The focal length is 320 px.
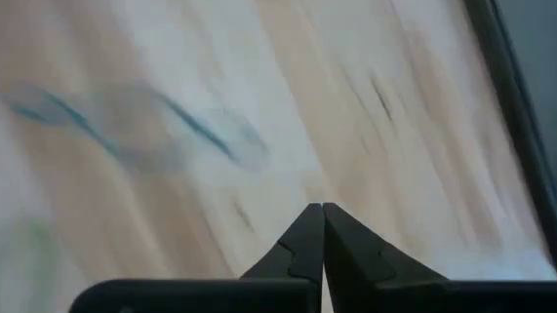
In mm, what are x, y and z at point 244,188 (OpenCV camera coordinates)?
(-24, 23, 230)

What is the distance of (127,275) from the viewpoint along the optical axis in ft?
0.66

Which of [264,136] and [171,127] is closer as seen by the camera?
[171,127]

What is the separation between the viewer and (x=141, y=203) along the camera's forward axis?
0.21 m

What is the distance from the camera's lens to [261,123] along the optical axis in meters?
0.24

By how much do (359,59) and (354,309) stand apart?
0.791ft

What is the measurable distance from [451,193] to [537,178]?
121 mm

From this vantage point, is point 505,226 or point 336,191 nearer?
point 336,191

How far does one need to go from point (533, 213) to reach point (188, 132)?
368 mm

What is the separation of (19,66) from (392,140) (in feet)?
0.88

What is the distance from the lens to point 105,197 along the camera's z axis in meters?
0.20

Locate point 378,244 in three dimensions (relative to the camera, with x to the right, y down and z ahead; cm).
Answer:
(2.4, 2.1, 7.4)

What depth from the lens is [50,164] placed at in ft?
0.63

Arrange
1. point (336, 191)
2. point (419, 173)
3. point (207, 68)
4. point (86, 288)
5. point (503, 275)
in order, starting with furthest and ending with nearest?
1. point (503, 275)
2. point (419, 173)
3. point (336, 191)
4. point (207, 68)
5. point (86, 288)

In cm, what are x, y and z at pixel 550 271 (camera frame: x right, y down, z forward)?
(30.3, 12.8, 33.7)

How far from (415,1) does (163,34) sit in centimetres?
23.3

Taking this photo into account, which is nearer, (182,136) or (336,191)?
(182,136)

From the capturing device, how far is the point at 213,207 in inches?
8.74

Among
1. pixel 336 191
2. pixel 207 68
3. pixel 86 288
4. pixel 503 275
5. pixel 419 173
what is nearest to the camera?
pixel 86 288

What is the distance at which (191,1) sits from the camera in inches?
8.98

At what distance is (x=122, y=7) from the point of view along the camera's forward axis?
0.697ft

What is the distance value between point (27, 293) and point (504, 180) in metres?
0.41

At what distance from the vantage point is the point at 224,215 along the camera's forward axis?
0.22m
